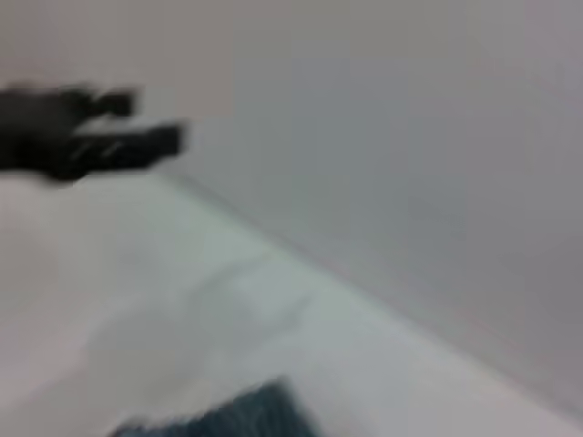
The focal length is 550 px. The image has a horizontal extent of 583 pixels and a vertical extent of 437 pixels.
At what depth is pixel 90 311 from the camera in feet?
1.419

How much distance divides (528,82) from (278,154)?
236 mm

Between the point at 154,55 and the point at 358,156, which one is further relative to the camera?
the point at 154,55

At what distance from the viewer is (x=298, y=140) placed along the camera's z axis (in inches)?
17.27

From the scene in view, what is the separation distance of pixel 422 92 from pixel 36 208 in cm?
41.2

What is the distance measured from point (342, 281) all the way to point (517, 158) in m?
0.184

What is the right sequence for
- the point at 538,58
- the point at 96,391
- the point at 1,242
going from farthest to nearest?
the point at 1,242, the point at 96,391, the point at 538,58

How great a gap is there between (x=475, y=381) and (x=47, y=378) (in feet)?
0.944

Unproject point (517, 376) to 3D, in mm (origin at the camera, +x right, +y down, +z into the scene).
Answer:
(142, 101, 359)

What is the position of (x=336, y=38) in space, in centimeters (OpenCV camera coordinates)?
(2.5, -11.7, 35.6)

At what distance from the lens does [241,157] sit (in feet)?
1.704

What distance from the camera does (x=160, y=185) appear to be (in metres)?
0.573

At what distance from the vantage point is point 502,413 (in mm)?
338

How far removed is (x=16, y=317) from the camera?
0.434 meters

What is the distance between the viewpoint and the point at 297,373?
1.219ft

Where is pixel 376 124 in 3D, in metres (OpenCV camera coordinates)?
(0.052, -0.063, 0.364)

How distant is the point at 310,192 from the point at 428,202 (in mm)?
125

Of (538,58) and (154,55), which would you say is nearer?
(538,58)

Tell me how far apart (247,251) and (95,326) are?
0.441ft

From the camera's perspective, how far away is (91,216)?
0.538m

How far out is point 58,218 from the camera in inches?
21.23

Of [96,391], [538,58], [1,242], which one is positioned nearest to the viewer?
[538,58]
